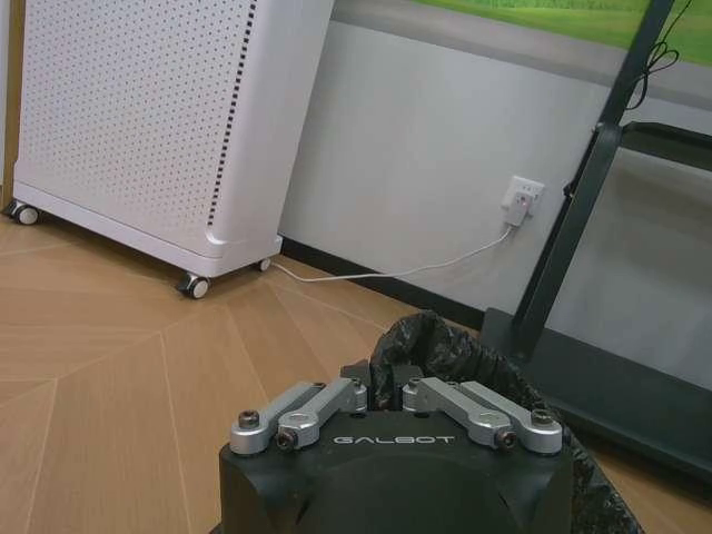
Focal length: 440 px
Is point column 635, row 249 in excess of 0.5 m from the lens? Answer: Yes.
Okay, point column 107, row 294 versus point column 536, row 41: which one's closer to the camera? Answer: Point column 107, row 294.
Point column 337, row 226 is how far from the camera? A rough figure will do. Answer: ~1.31 m.
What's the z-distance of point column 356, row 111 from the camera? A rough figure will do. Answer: ~1.23 m.
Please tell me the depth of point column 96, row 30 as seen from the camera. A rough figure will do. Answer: ~0.86 m.
